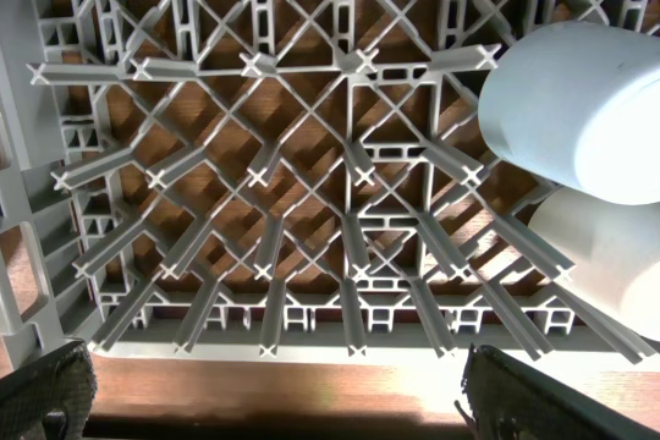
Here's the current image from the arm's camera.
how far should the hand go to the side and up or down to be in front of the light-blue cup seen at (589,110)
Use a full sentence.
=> Getting the TCP in line with the light-blue cup seen at (589,110) takes 11.6 centimetres to the right and 4.7 centimetres up.
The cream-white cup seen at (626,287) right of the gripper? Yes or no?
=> Yes.
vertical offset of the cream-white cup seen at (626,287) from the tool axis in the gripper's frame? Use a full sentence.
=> In the gripper's frame, the vertical correction needed to align with the cream-white cup seen at (626,287) is 3.9 centimetres down.
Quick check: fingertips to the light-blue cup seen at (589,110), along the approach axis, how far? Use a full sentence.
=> The forward distance from the fingertips along the gripper's pointing direction to the light-blue cup seen at (589,110) is 8.0 centimetres.
